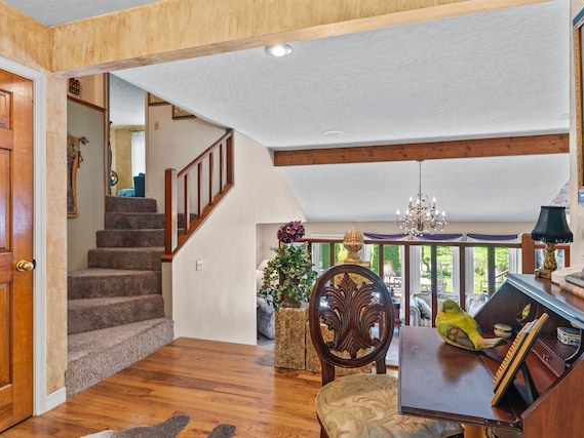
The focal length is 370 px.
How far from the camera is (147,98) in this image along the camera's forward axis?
16.7 feet

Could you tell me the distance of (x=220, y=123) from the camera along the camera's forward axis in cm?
420

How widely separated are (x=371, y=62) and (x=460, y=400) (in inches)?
85.0

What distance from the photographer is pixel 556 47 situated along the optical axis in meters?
2.24

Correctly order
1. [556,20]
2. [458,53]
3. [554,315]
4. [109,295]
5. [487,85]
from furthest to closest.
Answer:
1. [109,295]
2. [487,85]
3. [458,53]
4. [556,20]
5. [554,315]

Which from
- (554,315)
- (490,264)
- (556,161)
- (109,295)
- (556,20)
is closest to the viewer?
(554,315)

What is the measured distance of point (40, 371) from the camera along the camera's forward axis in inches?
85.9

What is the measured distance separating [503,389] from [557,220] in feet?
2.43

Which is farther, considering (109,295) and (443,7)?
(109,295)

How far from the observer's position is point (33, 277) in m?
2.16

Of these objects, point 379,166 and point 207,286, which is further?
point 379,166

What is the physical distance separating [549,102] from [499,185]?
2.97m

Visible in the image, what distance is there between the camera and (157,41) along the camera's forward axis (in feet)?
6.47

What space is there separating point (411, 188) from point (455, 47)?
435 cm

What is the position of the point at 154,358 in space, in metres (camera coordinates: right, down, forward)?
(-1.13, 1.15, 3.06)

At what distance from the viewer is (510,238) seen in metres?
7.43

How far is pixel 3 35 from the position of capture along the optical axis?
76.9 inches

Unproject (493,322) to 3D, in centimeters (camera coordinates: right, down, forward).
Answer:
(84, 43, 154)

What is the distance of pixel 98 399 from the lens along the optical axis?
7.85 feet

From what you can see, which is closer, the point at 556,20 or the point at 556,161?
the point at 556,20

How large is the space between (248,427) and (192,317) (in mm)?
1827

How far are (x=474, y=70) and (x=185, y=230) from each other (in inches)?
113

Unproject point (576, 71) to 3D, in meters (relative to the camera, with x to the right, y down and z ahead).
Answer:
(1.08, -0.56, 1.40)
